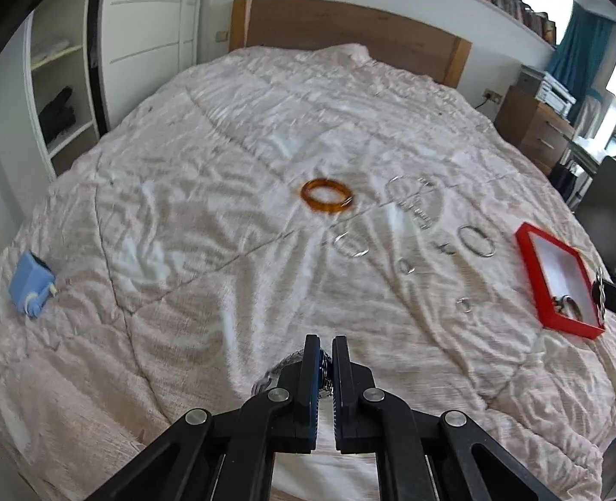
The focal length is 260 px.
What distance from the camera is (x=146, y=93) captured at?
975 millimetres

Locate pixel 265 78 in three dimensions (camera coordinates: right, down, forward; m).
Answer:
(-0.174, -0.668, 0.855)

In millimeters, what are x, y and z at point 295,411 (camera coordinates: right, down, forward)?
(-5, 51, 73)

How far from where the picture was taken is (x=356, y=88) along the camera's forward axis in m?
0.902

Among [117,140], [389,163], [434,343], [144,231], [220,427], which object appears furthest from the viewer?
[117,140]

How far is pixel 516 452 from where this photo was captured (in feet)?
0.481

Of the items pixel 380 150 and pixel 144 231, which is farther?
pixel 380 150

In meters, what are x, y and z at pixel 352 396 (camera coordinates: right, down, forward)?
(0.014, 0.047, 0.076)

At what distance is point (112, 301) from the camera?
0.771 ft

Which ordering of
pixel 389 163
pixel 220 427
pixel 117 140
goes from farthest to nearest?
pixel 117 140 > pixel 389 163 > pixel 220 427

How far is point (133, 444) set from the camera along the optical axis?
0.469 ft

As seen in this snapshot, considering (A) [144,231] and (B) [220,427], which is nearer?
(B) [220,427]

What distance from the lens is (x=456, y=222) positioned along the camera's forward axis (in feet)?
1.250

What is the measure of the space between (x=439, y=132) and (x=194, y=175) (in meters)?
0.728

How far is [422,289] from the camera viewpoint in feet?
0.932

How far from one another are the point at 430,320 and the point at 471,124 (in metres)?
1.152

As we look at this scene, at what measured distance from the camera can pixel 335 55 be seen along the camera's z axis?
41.85 inches

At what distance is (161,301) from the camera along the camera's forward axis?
0.795ft

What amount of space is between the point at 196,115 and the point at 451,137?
77.2 centimetres

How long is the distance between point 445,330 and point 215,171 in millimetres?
396

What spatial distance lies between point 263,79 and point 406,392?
1044mm

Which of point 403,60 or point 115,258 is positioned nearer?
point 115,258

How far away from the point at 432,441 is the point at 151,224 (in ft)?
1.168
